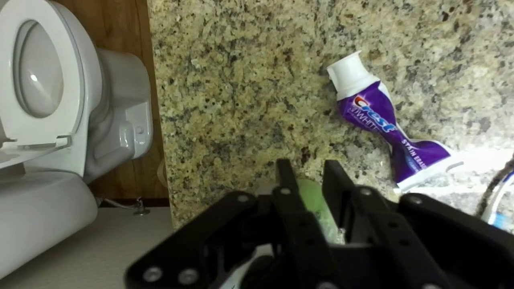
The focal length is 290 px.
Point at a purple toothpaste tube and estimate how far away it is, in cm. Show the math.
Location: (374, 108)
Edges: (328, 66), (433, 176)
Size in pixels = √((433 - 328)² + (176 - 66)²) = 152 px
Actual size ≈ 12.5 cm
Distance = focal length · actual size / size in pixels = 290 · 12.5 / 152 = 23.8 cm
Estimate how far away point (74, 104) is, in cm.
86.9
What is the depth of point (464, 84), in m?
0.246
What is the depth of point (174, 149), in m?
0.326
